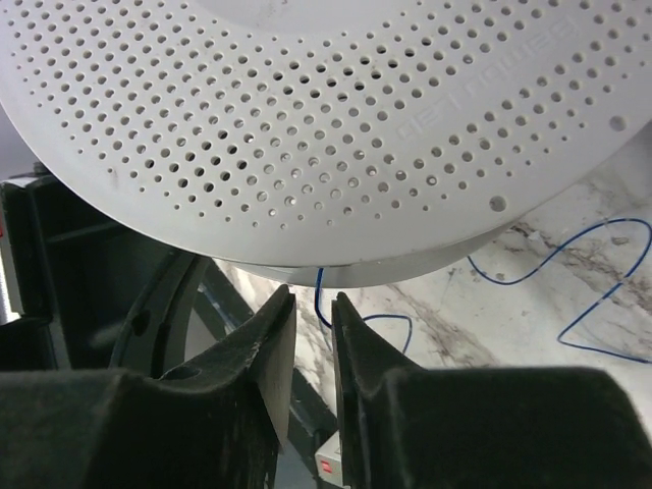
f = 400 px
**Of the surface at (65, 189) and the surface at (177, 417), which lies nearer to the camera? Reply in plain English.**
Of the surface at (65, 189) and the surface at (177, 417), the shallower in depth is the surface at (177, 417).

**For the surface at (127, 317) and the surface at (459, 345), whose distance to the camera is larger? Reply in plain English.**
Of the pair the surface at (127, 317) and the surface at (459, 345), the one farther out is the surface at (459, 345).

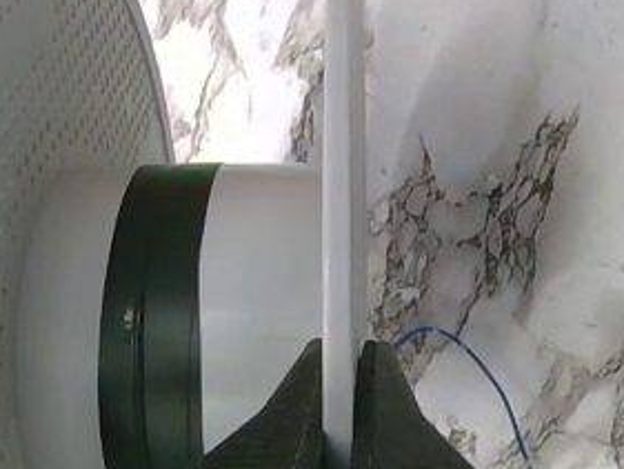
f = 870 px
**Of the surface at (578, 332) and the surface at (287, 343), which lies nearer to the camera? Reply in plain English.**
Of the surface at (578, 332) and the surface at (287, 343), the shallower in depth is the surface at (287, 343).

**For the surface at (351, 356) and the surface at (298, 194), whose distance to the camera is larger? Reply in plain English.**
Of the pair the surface at (351, 356) and the surface at (298, 194), the one farther out is the surface at (298, 194).

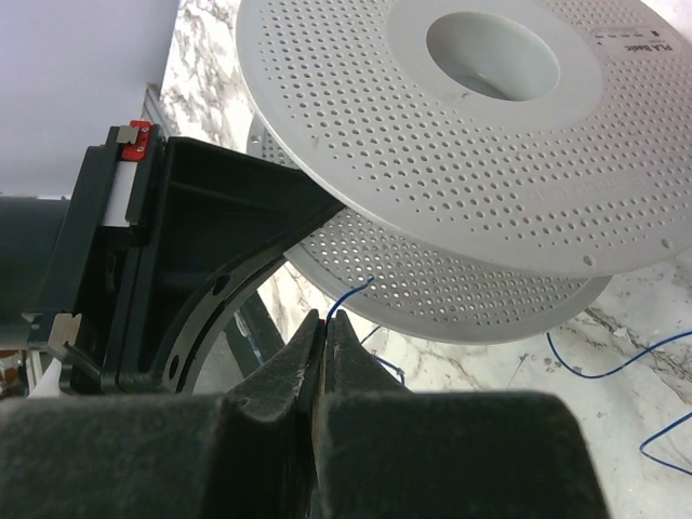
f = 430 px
**Of the surface at (209, 380) and the surface at (388, 138), which lies nearer to the camera? Reply in plain English.**
Of the surface at (209, 380) and the surface at (388, 138), the shallower in depth is the surface at (388, 138).

**For the surface at (550, 75) and the surface at (100, 337), whose distance to the camera is larger? Reply in plain English.**
Of the pair the surface at (550, 75) and the surface at (100, 337), the one farther out is the surface at (550, 75).

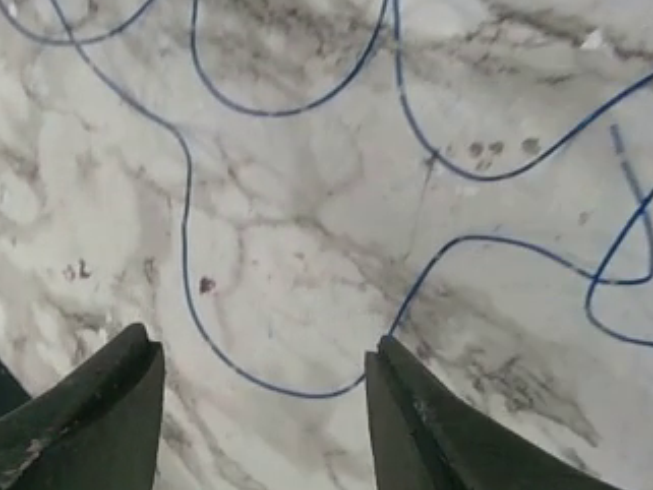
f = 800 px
**Of the surface at (379, 275) and the surface at (637, 314), which lies nearer to the camera? Reply in plain English.**
Of the surface at (379, 275) and the surface at (637, 314), the shallower in depth is the surface at (637, 314).

**For the surface at (23, 362) and the surface at (548, 175), whose distance to the camera is larger? Reply in plain English.**
Of the pair the surface at (23, 362) and the surface at (548, 175), the one farther out is the surface at (23, 362).

